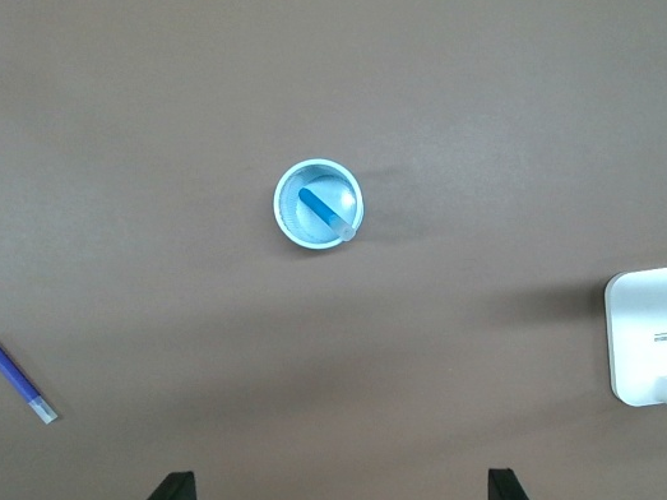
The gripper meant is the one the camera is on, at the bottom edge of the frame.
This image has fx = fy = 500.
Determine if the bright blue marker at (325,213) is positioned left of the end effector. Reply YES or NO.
YES.

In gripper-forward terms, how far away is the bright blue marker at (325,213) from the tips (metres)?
0.410

